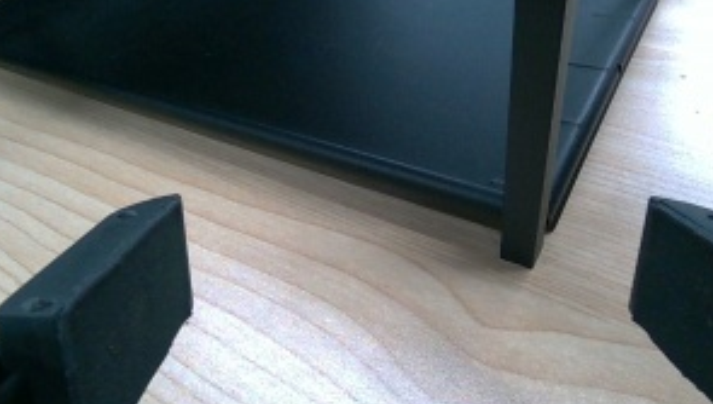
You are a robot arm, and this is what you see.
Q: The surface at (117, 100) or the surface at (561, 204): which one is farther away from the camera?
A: surface at (117, 100)
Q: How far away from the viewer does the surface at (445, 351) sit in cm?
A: 14.1
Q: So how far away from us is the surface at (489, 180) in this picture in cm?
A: 16.8
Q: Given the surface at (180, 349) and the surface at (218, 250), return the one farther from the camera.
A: surface at (218, 250)
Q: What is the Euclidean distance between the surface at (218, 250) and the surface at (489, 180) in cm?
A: 9.3
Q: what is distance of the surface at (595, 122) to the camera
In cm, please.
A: 18.9
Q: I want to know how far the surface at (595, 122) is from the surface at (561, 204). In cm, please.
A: 4.2
